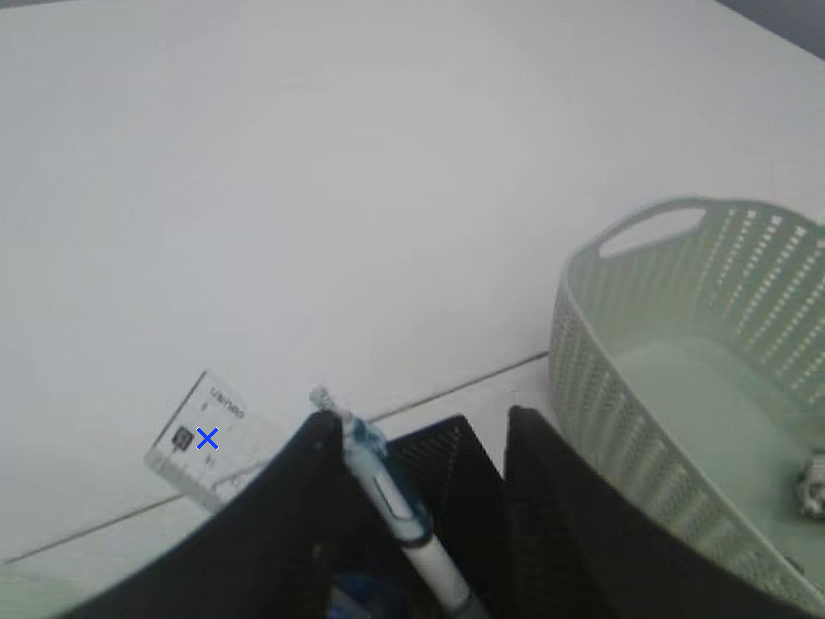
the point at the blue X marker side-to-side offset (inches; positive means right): -2.3
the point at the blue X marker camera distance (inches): 6.7
